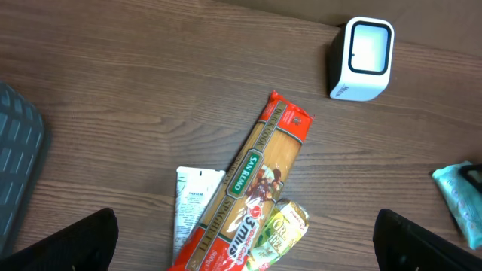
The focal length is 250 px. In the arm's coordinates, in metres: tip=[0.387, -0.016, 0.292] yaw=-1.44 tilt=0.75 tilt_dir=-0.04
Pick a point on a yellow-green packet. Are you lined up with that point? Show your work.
Yellow-green packet: at (285, 228)
Spot straight below the gripper: (211, 210)
Error right in the picture ≈ 0.103 m
Error up in the picture ≈ -0.024 m
Picture right, in the arm's axes = (cos(yaw), sin(yaw)) = (cos(-1.44), sin(-1.44)) = (0.130, -0.991)
Picture up, in the arm's axes = (-sin(yaw), cos(yaw)) = (0.991, 0.130)
Move = error right × picture right + error up × picture up = 0.103 × (0.130, -0.991) + (-0.024) × (0.991, 0.130) = (-0.010, -0.105) m
Goal = tip + move = (0.387, -0.016) + (-0.010, -0.105) = (0.377, -0.121) m
Distance to move = √((-0.010)² + (-0.105)²) = 0.105 m
Lined up (within 0.02 m)? 0.105 ≥ 0.02, so no
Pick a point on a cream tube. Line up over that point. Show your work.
Cream tube: at (198, 180)
Spot straight below the gripper: (211, 210)
Error right in the picture ≈ -0.020 m
Error up in the picture ≈ 0.043 m
Picture right, in the arm's axes = (cos(yaw), sin(yaw)) = (cos(-1.44), sin(-1.44)) = (0.130, -0.991)
Picture up, in the arm's axes = (-sin(yaw), cos(yaw)) = (0.991, 0.130)
Move = error right × picture right + error up × picture up = -0.020 × (0.130, -0.991) + 0.043 × (0.991, 0.130) = (0.040, 0.025) m
Goal = tip + move = (0.387, -0.016) + (0.040, 0.025) = (0.427, 0.009) m
Distance to move = √(0.040² + 0.025²) = 0.047 m
Lined up before moving (within 0.02 m)? 0.047 ≥ 0.02, so no
